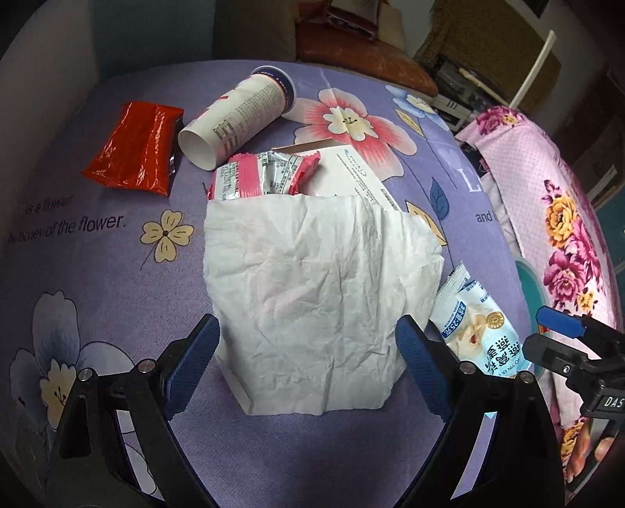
Estimate the distance from the camera to the paper cup @ 238,121. (Unit: centimeters) Just the number.
=> 15.8
Estimate the distance from the camera to the small wrapper @ 266,178. (Unit: centimeters) Just the number.
=> 13.6
Estimate the distance from the camera to the foil packet @ 137,149. (Unit: centimeters) Just the number.
=> 14.2
Estimate the distance from the camera to the table cloth @ 117,274. (Unit: centimeters) Just the number.
=> 12.6
Estimate the distance from the camera to pixel 230,377. (Unit: centimeters) Just the number.
=> 11.8
Estimate the distance from the camera to the flat carton @ 352,176. (Unit: centimeters) Just the number.
=> 17.4
Would the crumpled white tissue @ 316,297 be farther from the viewpoint than pixel 155,156? (yes/no)
=> No
Depth of pixel 445,242 from the viewer? (Unit: centimeters) Just the number.
=> 19.7
